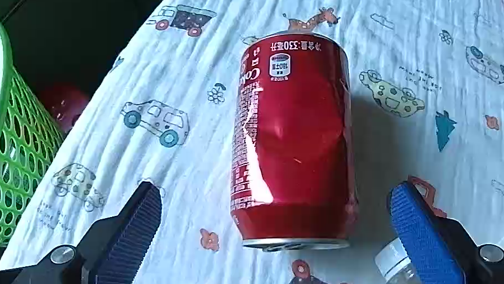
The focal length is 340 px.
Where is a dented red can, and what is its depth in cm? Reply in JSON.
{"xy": [294, 140], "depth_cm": 15.4}
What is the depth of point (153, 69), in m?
0.241
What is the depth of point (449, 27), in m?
0.268
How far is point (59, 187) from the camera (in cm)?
19.7
